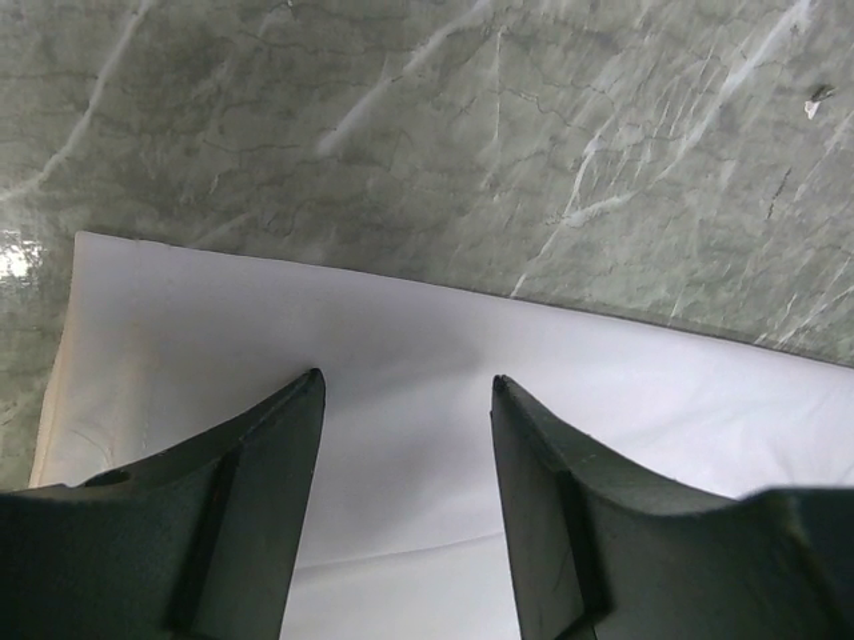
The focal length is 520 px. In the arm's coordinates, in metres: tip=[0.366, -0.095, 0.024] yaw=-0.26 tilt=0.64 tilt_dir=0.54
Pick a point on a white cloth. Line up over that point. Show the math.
White cloth: pixel (179, 336)
Where the gripper would land: (384, 363)
Offset right in the picture ≈ -0.054 m
Offset up in the picture ≈ 0.022 m
Picture right, in the arm's axes = (cos(yaw), sin(yaw)) = (cos(-0.26), sin(-0.26)) = (0.966, -0.257)
Picture up, in the arm's axes = (-sin(yaw), cos(yaw)) = (0.257, 0.966)
Move = offset right × picture right + offset up × picture up = -0.054 × (0.966, -0.257) + 0.022 × (0.257, 0.966) = (-0.047, 0.035) m
New position = tip + move = (0.366, -0.095) + (-0.047, 0.035) = (0.319, -0.060) m
Length of the move = √((-0.047)² + 0.035²) = 0.059 m
Lined up before the move (within 0.02 m)? 0.059 ≥ 0.02, so no
